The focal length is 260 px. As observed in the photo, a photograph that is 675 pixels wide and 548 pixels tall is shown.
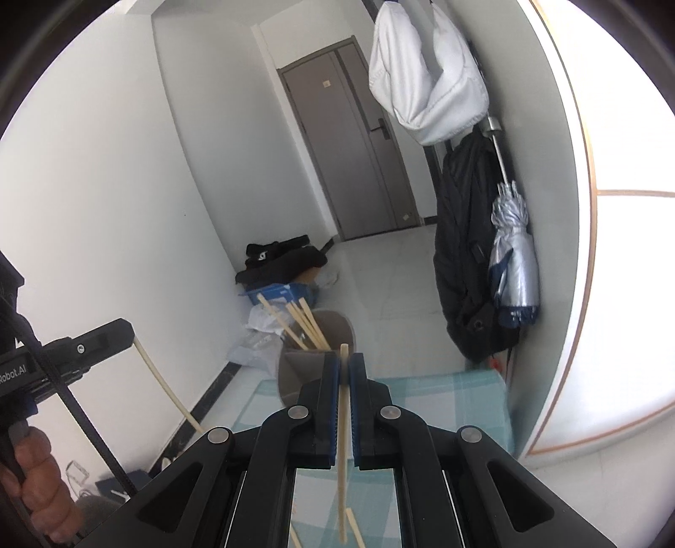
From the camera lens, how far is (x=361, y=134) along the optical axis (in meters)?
2.054

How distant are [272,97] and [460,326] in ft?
8.306

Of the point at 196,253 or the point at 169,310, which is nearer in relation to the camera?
the point at 169,310

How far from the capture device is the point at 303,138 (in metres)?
2.175

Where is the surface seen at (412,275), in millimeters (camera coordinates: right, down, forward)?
(416, -105, 1563)

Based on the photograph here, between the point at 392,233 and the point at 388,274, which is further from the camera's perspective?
the point at 392,233

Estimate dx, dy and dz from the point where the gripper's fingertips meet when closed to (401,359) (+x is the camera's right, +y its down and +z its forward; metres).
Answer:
(0.224, 0.229, 0.866)

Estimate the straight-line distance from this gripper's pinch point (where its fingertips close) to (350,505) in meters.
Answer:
0.240

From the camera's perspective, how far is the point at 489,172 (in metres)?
0.338

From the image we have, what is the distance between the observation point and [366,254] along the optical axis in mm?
2152

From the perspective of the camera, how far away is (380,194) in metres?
2.329

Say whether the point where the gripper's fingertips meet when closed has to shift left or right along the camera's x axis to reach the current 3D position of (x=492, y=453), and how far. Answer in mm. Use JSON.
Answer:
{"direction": "right", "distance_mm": 40}

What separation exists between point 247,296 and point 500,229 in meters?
1.357

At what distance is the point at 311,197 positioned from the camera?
2.377 m

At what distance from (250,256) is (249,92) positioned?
146.3cm

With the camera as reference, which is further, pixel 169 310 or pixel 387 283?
pixel 387 283

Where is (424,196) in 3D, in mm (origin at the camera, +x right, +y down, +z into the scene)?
(738, -894, 2210)

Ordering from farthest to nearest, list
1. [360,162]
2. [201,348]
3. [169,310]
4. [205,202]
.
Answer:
[360,162], [205,202], [201,348], [169,310]

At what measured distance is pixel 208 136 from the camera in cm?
122.9

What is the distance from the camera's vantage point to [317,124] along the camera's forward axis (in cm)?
209.6

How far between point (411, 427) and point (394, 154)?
242.4 cm

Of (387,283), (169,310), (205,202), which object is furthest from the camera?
(387,283)

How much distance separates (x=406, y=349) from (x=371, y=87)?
93.5 cm

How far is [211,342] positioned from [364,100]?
2.249 metres

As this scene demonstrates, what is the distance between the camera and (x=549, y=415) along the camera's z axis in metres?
0.307

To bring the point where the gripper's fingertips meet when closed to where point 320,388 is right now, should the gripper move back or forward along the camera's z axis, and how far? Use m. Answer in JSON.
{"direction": "back", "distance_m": 0.039}

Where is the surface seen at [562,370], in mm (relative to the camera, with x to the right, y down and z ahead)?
(305, 108, 256)
